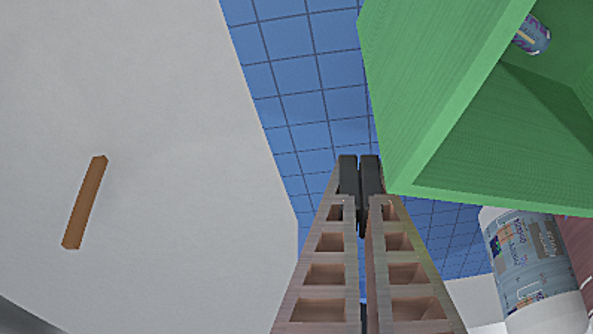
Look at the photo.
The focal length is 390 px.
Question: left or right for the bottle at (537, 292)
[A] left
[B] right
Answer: B

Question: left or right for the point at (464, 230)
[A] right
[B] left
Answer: A

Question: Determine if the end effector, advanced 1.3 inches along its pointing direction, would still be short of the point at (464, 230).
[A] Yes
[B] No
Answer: A

